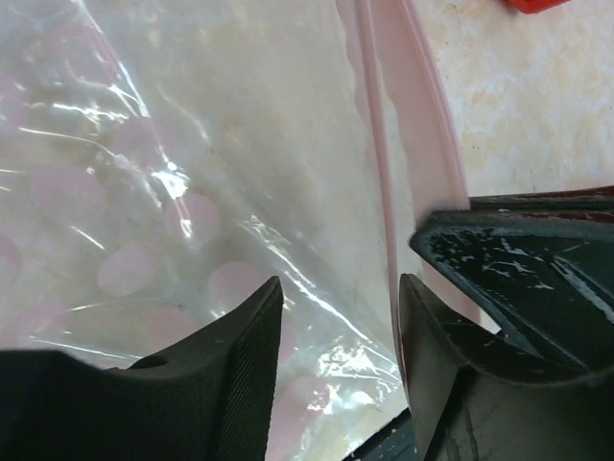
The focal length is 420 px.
Give the depth of point (28,324) relative to the camera. In inches, please. No need to be exact. Leave out the unit.
7
Hey, which is nearer the camera, point (338,355) or point (520,150)?
point (338,355)
Tell me how far into the scene point (301,68) sits, measured from the camera. In inches, please. No need to be exact. Leave out the unit.
10
